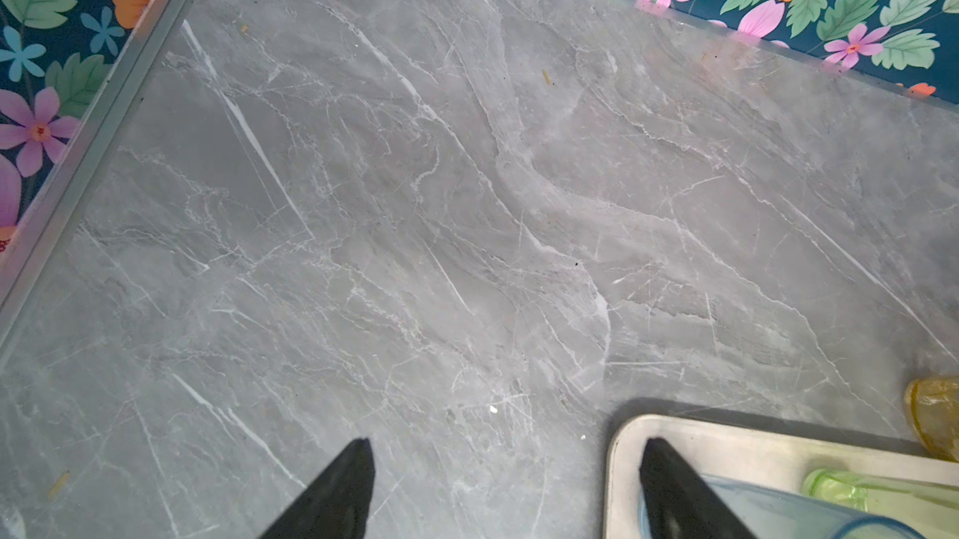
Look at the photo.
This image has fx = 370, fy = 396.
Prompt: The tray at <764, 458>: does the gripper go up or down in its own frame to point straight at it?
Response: Down.

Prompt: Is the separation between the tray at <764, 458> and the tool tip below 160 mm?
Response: No.

